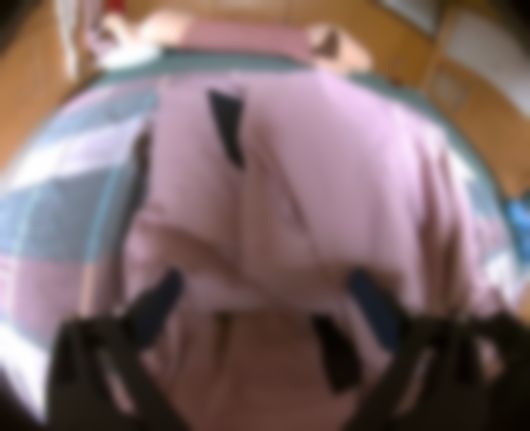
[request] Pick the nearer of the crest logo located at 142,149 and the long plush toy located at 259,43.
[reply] The crest logo, by the look of it.
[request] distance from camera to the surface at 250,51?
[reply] Depth: 25.2 inches.
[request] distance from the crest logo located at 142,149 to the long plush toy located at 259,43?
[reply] Approximately 27.5 inches.
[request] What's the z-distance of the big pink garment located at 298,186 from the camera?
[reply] 4.7 inches, roughly.
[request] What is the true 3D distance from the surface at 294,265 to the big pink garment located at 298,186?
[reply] Just about 1.8 inches.
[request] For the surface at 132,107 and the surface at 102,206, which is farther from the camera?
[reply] Farther: the surface at 132,107
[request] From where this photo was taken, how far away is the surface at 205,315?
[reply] Close to 5.0 inches.
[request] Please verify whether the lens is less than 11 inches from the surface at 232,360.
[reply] yep
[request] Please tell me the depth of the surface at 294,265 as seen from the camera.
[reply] It's about 4.5 inches away.
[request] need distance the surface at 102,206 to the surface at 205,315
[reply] 8.0 inches or so.
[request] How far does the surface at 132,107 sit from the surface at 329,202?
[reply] Approximately 18.2 inches.
